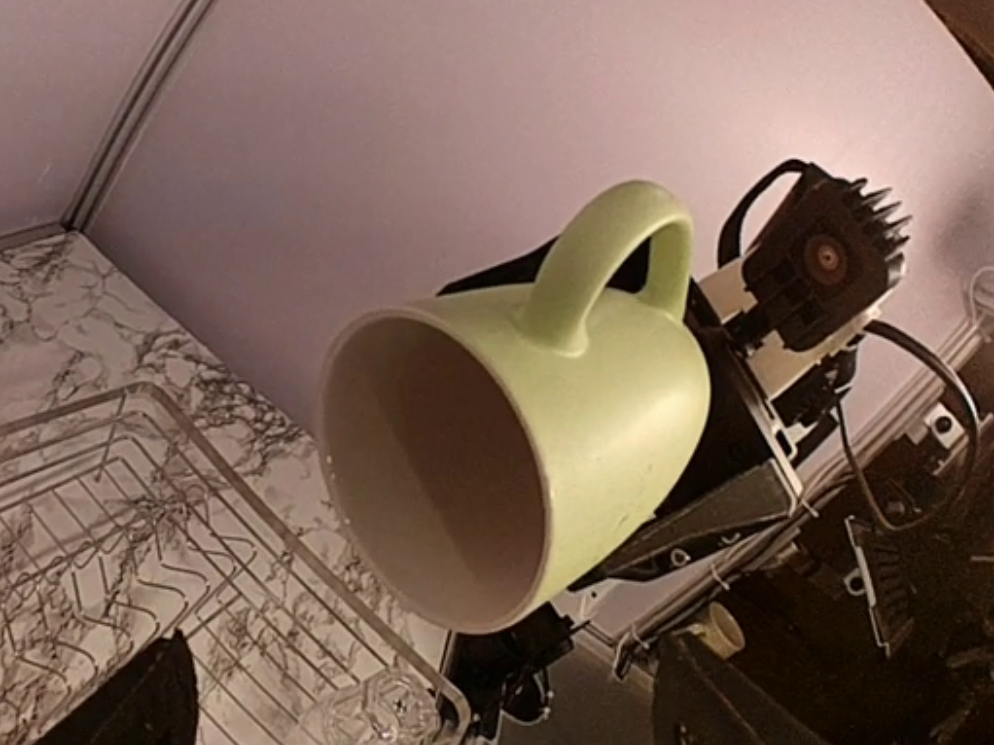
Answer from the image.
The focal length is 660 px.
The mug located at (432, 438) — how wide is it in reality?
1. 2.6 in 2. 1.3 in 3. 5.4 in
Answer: 1
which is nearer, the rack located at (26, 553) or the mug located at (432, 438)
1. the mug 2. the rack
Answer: 1
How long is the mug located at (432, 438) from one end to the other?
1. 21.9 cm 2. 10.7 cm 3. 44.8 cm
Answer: 2
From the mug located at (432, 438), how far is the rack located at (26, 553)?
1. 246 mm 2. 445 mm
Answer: 2
